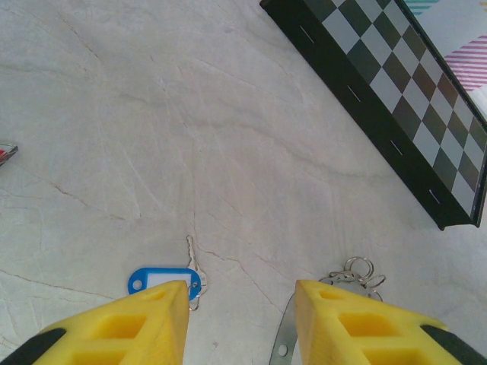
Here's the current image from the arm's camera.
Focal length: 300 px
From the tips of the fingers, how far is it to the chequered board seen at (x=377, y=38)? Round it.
35 cm
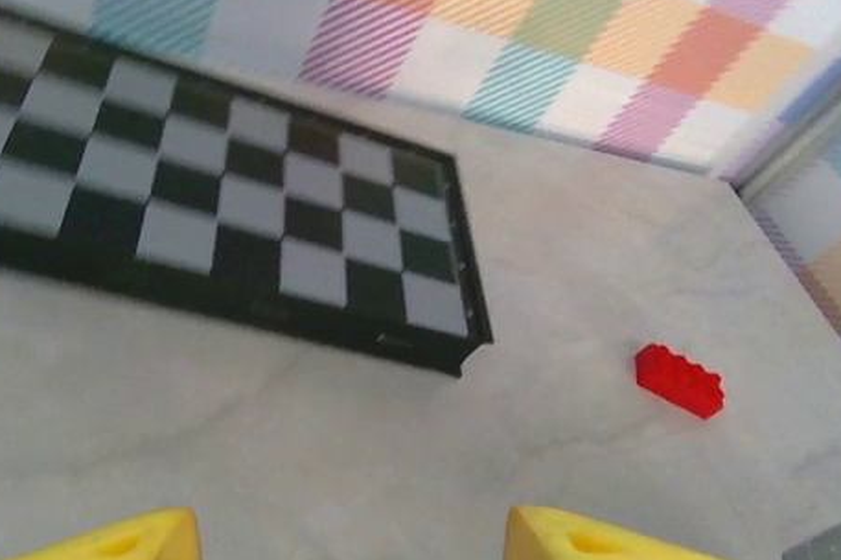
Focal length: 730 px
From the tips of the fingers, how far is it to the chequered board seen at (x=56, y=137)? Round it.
37 cm
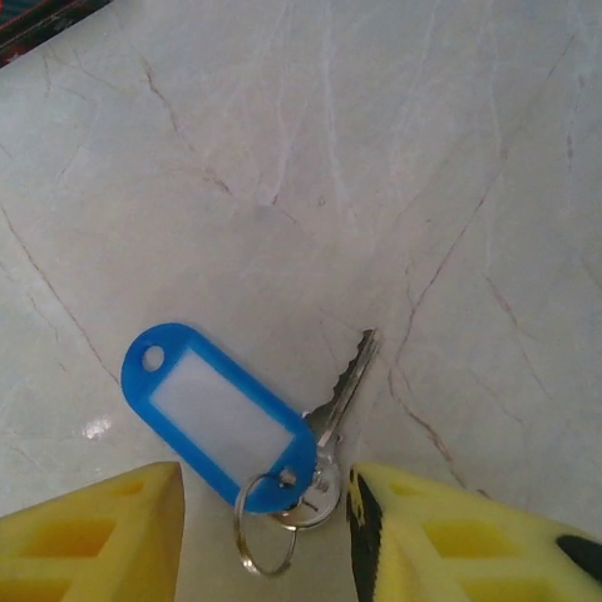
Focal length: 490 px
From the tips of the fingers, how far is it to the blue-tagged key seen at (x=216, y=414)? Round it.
2 cm
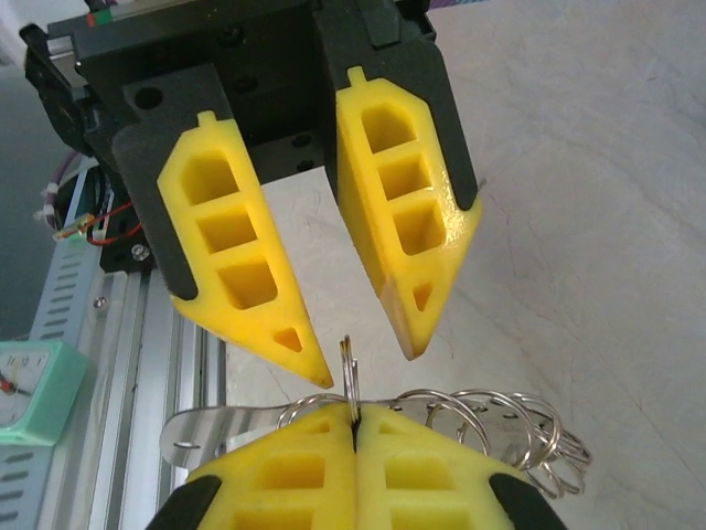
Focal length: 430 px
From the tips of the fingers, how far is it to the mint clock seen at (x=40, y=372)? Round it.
27 cm
